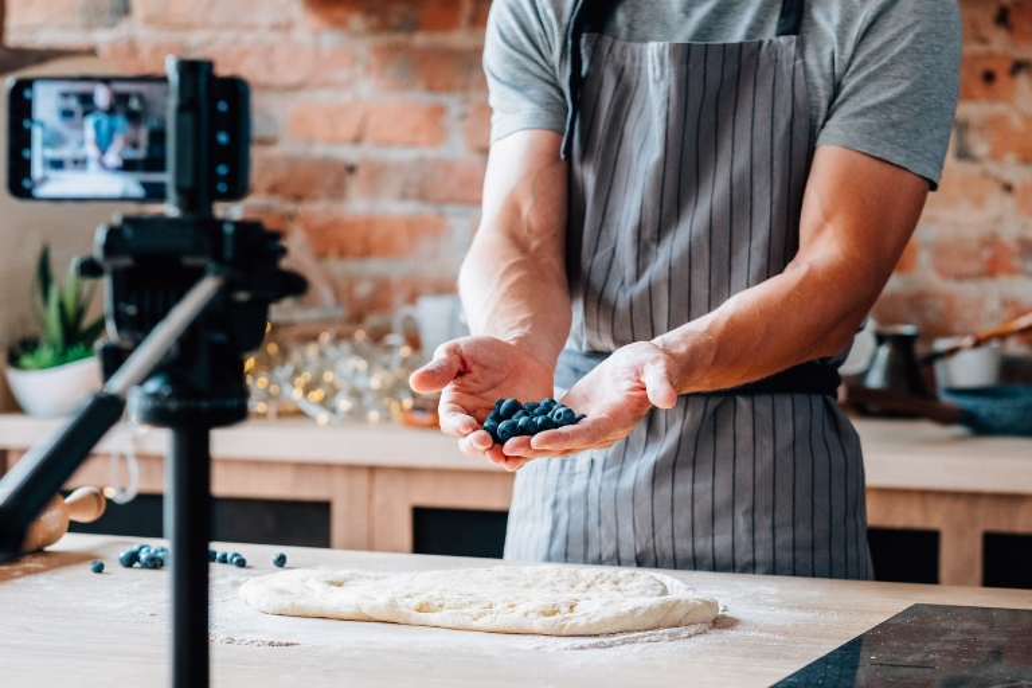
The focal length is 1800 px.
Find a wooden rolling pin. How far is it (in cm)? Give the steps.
Position in the image: (62, 516)
Opposite edges: (20, 550), (101, 492)
Size in pixels = √((101 - 20)² + (550 - 492)²) = 100 px
True size ≈ 9.3 cm
Distance = focal length · true size / size in pixels = 1800 · 9.3 / 100 = 167.4 cm
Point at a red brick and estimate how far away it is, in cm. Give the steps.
Position in the image: (368, 122)
Opposite edges: (288, 121), (444, 124)
Size in pixels = √((444 - 288)² + (124 - 121)²) = 156 px
True size ≈ 22.9 cm
Distance = focal length · true size / size in pixels = 1800 · 22.9 / 156 = 264.2 cm
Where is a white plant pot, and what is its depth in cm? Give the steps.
Position in the image: (55, 387)
Opposite edges: (15, 395), (101, 376)
Size in pixels = √((101 - 15)² + (395 - 376)²) = 88 px
True size ≈ 11.8 cm
Distance = focal length · true size / size in pixels = 1800 · 11.8 / 88 = 241.4 cm
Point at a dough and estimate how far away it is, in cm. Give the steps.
Position in the image: (491, 598)
Opposite edges: (241, 594), (716, 606)
Size in pixels = √((716 - 241)² + (606 - 594)²) = 475 px
True size ≈ 37.9 cm
Distance = focal length · true size / size in pixels = 1800 · 37.9 / 475 = 143.6 cm
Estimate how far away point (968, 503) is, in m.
2.084
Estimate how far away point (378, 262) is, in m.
2.661
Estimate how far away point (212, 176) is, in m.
1.032
